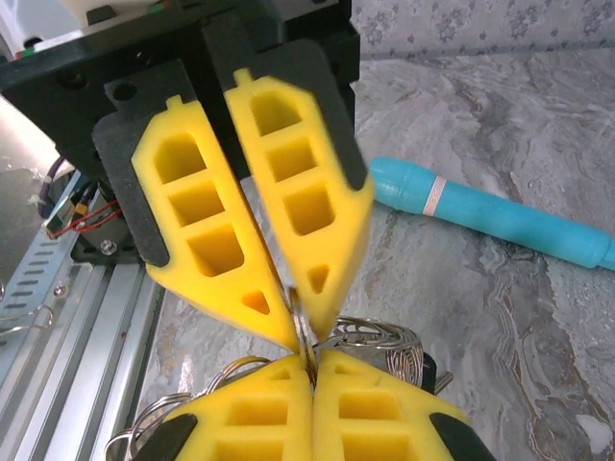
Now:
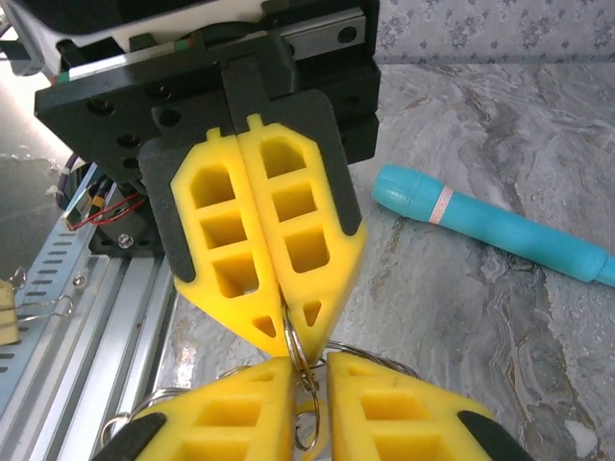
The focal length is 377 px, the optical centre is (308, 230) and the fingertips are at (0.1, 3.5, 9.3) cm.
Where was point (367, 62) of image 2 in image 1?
[345, 28]
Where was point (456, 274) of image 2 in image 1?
[454, 266]
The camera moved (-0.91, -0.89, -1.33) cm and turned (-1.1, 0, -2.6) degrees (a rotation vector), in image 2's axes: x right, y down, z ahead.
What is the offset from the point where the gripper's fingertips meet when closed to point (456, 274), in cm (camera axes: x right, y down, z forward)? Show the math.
Same point in image 1: (454, 266)
Lens distortion: small
Without the rotation = (454, 266) rotated by (1.1, 0, 2.6) degrees = (452, 265)
Parallax in y = 265 - 274 = -9 px, too small to triangulate
Depth: about 32.9 cm
Right of the camera = (x - centre x) * depth / focal length = (456 - 308) * 32.9 / 377 = 12.9 cm
Down from the camera = (y - centre y) * depth / focal length = (274 - 230) * 32.9 / 377 = 3.8 cm
Offset = (right, down, depth) - fingertips = (12.9, 3.8, 32.9) - (0.1, 3.5, 9.3) = (12.8, 0.3, 23.6) cm
Between the fingers? no
